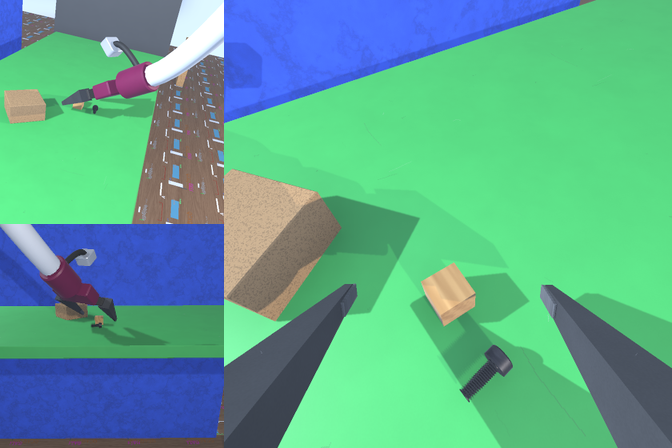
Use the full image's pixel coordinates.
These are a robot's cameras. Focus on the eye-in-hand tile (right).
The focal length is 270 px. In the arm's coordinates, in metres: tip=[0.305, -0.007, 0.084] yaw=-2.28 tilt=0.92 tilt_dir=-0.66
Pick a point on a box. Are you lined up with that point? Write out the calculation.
Box: pixel (271, 240)
Where the gripper would land if lowered vertically: (451, 302)
Error right in the picture: about -0.104 m
Error up in the picture: about 0.025 m
Picture right, in the arm's axes = (cos(yaw), sin(yaw)) = (cos(-2.28), sin(-2.28)) = (-0.651, -0.759)
Picture up, in the arm's axes = (-sin(yaw), cos(yaw)) = (0.759, -0.651)
Move = error right * picture right + error up * picture up = -0.104 * (-0.651, -0.759) + 0.025 * (0.759, -0.651) = (0.087, 0.063) m
Target = tip + move = (0.305, -0.007) + (0.087, 0.063) = (0.392, 0.056) m
Length of the move = sqrt(0.087^2 + 0.063^2) = 0.107 m
Lined up (within 0.02 m)? 0.107 >= 0.02, so no
